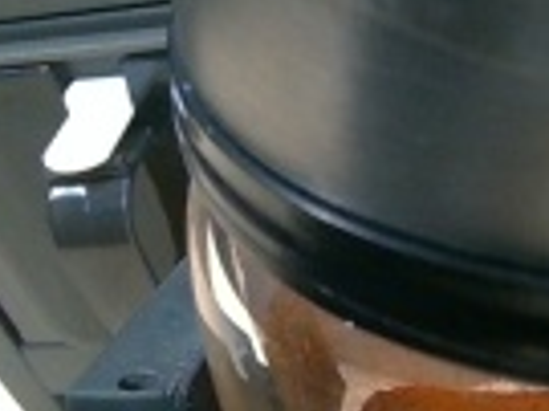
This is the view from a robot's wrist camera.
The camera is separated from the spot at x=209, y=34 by 0.055 m.
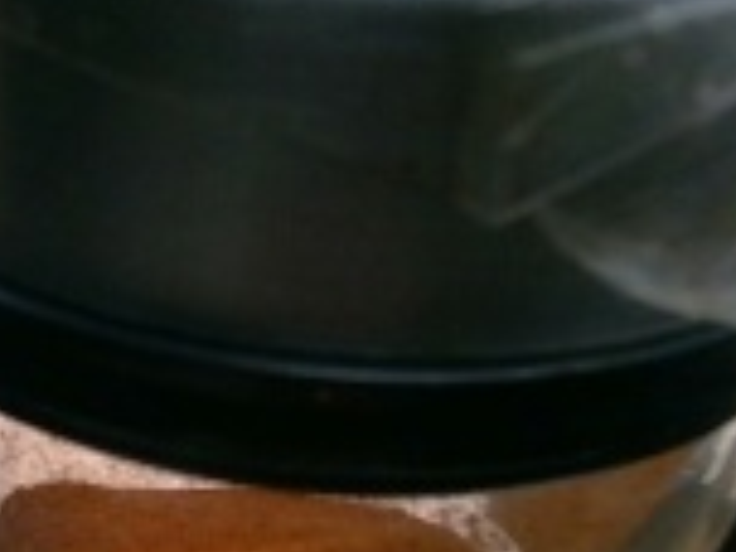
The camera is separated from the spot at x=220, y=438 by 0.051 m.
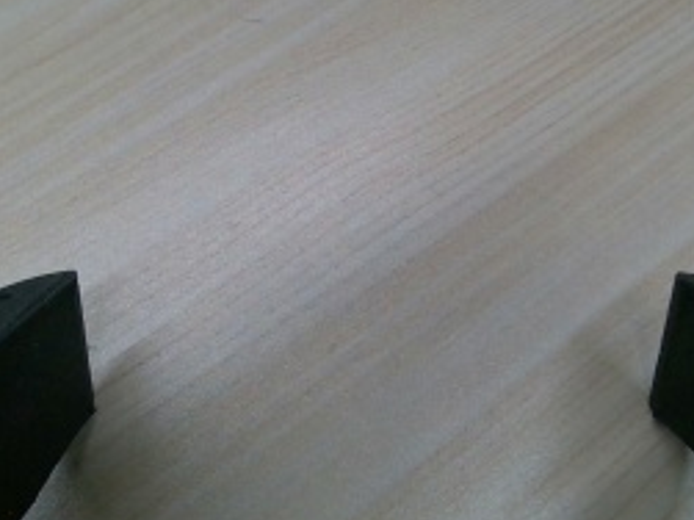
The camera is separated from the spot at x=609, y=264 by 0.155 m.
